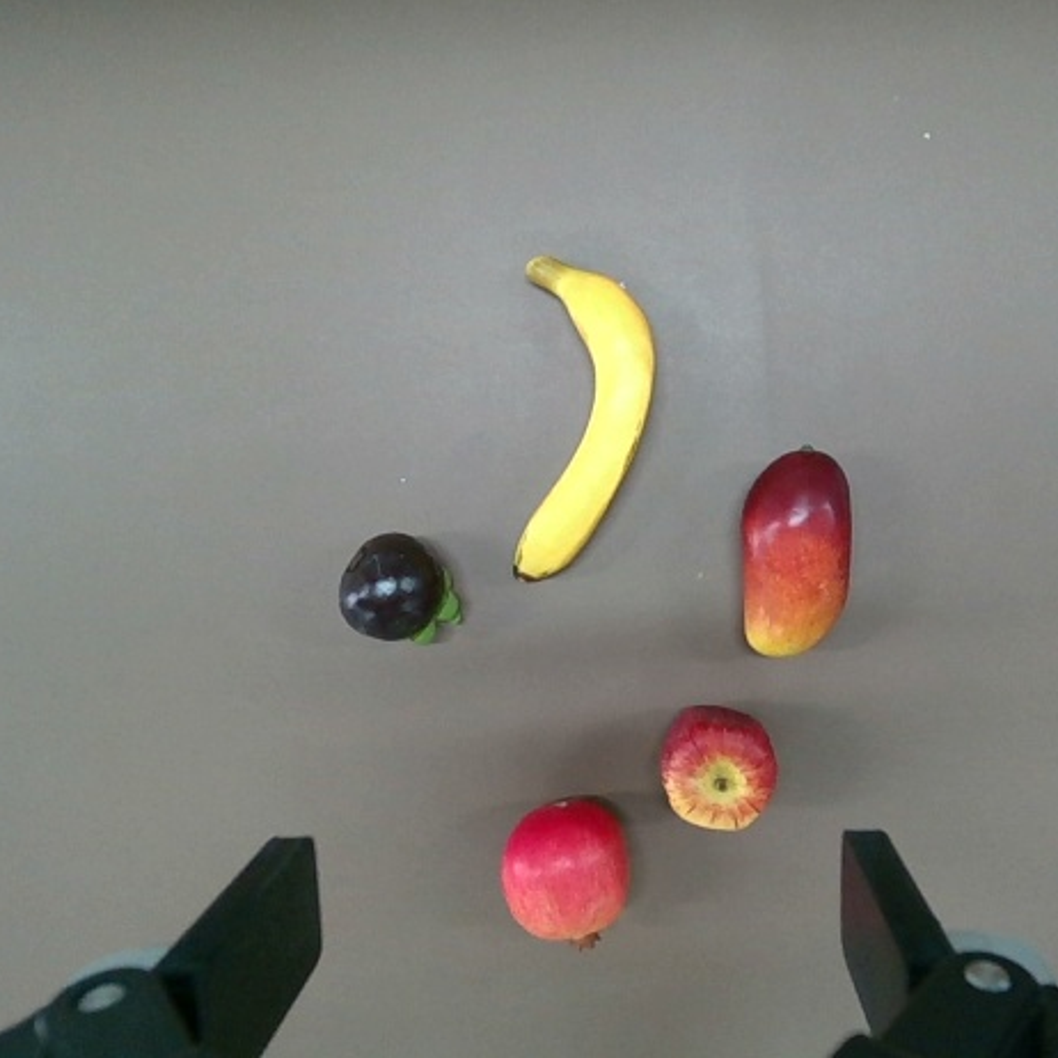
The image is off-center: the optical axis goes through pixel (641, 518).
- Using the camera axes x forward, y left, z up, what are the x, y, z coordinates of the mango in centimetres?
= (49.5, -8.6, -2.1)
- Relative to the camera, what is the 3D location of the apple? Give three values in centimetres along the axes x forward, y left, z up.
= (49.9, -4.3, -13.9)
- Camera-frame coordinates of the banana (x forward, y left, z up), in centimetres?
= (50.9, 2.7, 5.6)
